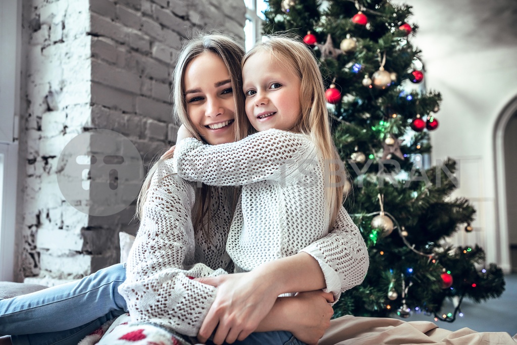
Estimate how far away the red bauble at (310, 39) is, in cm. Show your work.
Edges: (309, 30), (309, 45)
Actual size ≈ 6.4 cm
Size in the image = 45 − 30 = 15 px
Focal length ≈ 390 px
Distance from the camera = focal length × actual size ÷ size in the image = 390 × 6.4 ÷ 15 = 166.4 cm
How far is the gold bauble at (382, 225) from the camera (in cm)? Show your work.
Edges: (374, 217), (392, 231)
Actual size ≈ 9.1 cm
Size in the image = √((392 − 374)² + (231 − 217)²) = 23 px
Distance from the camera = focal length × actual size ÷ size in the image = 390 × 9.1 ÷ 23 = 154.3 cm
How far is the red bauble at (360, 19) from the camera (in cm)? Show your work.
Edges: (351, 19), (367, 19)
Actual size ≈ 6.8 cm
Size in the image = 367 − 351 = 16 px
Distance from the camera = focal length × actual size ÷ size in the image = 390 × 6.8 ÷ 16 = 165.8 cm
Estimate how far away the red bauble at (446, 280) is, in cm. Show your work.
Edges: (446, 272), (446, 288)
Actual size ≈ 6.8 cm
Size in the image = 288 − 272 = 16 px
Distance from the camera = focal length × actual size ÷ size in the image = 390 × 6.8 ÷ 16 = 165.8 cm
